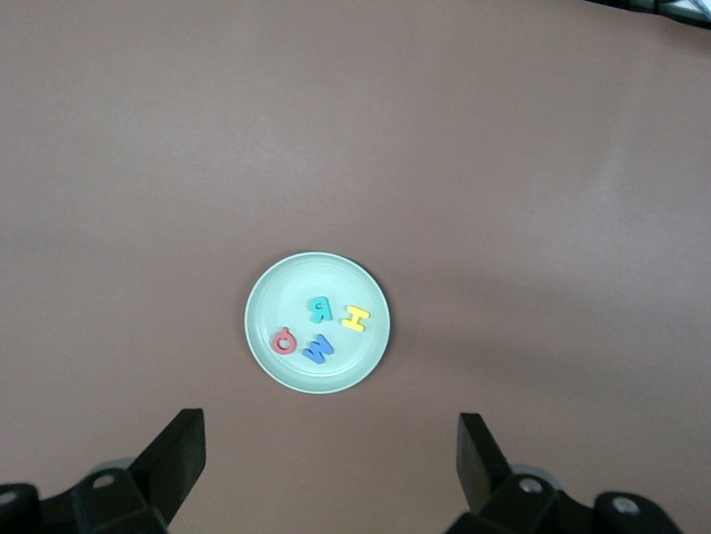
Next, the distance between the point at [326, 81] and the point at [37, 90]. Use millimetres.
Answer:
They're about 393 mm apart.
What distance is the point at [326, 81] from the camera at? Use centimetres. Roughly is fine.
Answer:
That's 57 cm.
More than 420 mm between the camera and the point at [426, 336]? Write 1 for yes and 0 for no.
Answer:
1
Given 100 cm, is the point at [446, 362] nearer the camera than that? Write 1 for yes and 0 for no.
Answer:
1
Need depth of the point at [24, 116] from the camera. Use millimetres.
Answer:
Somewhere near 585 mm.
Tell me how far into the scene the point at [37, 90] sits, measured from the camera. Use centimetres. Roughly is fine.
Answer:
The camera is 58 cm from the point at [37, 90].
